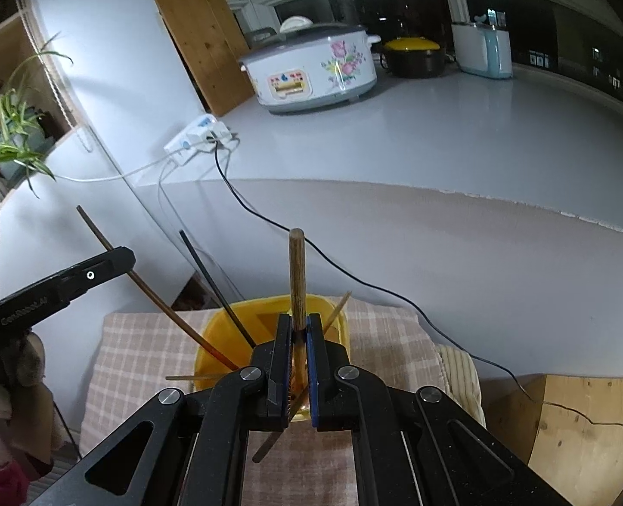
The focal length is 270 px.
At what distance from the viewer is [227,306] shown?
0.251 m

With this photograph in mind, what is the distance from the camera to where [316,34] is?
13.04 inches

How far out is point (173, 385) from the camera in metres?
0.348

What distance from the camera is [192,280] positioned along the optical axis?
735mm

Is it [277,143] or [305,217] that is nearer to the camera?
[305,217]

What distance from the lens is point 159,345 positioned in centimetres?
40.7

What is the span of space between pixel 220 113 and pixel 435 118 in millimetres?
578

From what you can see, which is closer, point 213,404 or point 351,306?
point 213,404

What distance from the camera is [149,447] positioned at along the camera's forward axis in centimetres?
4.1

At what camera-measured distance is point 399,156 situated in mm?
275

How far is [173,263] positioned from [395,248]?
579 millimetres

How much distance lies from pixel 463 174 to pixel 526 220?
0.265 ft

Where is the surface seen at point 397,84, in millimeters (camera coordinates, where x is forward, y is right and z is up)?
(472, 192, 364)

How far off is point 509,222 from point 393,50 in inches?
19.76

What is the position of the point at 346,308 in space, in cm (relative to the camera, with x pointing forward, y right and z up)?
(39.0, 5.3, -8.3)

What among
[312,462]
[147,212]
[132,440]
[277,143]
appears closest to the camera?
[132,440]

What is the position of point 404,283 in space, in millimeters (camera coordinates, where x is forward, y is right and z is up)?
(341, 125, -41)

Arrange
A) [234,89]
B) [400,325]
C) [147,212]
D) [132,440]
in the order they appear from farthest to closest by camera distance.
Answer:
[234,89] > [147,212] > [400,325] > [132,440]

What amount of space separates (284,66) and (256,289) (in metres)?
0.487

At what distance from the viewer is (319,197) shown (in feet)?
0.988

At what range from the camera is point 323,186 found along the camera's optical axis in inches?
11.26

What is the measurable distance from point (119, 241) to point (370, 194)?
550 mm

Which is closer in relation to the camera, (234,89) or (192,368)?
(192,368)
